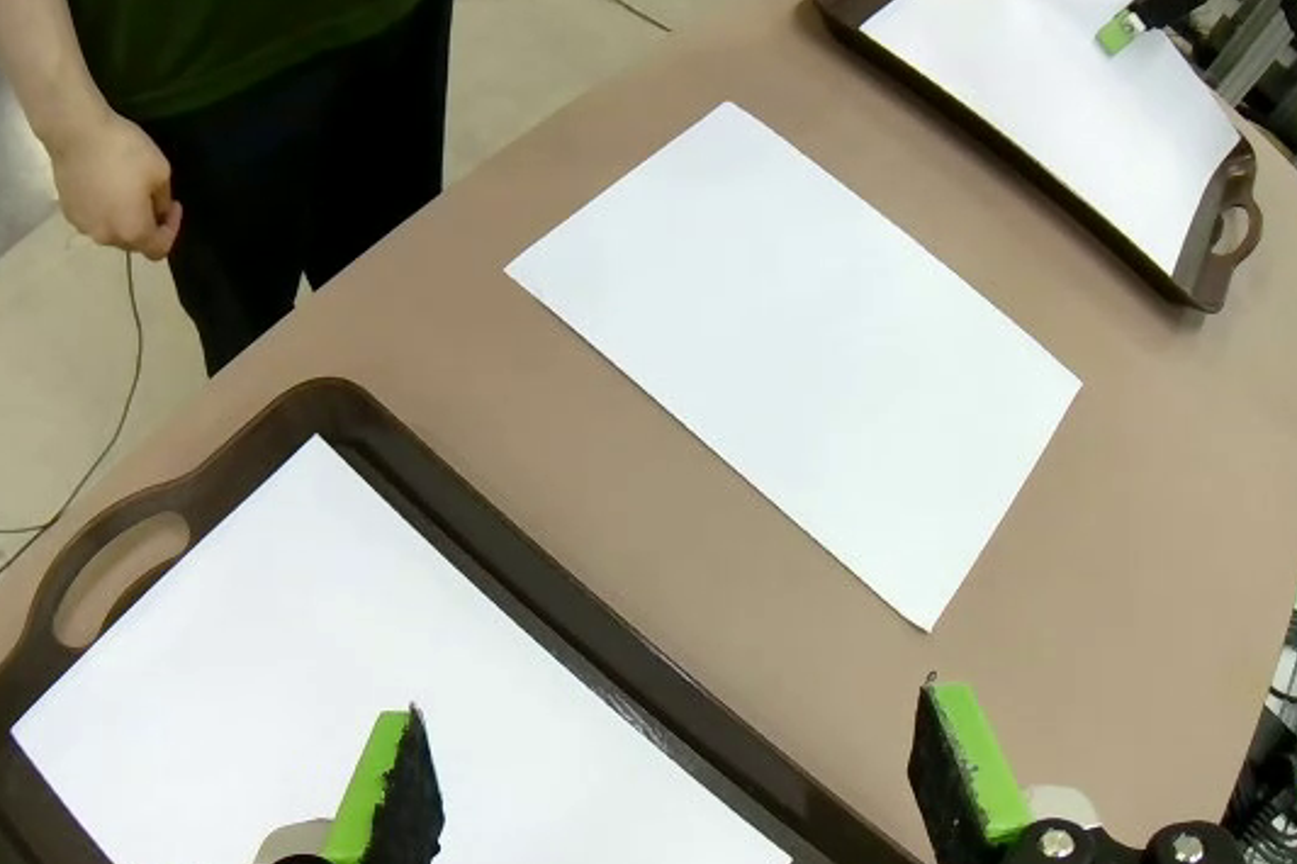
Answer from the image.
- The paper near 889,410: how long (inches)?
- 11.6 in.
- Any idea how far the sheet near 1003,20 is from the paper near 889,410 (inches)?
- 17.4 in.
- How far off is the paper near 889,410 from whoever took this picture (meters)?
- 0.479 m.
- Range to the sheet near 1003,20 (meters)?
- 0.665 m.
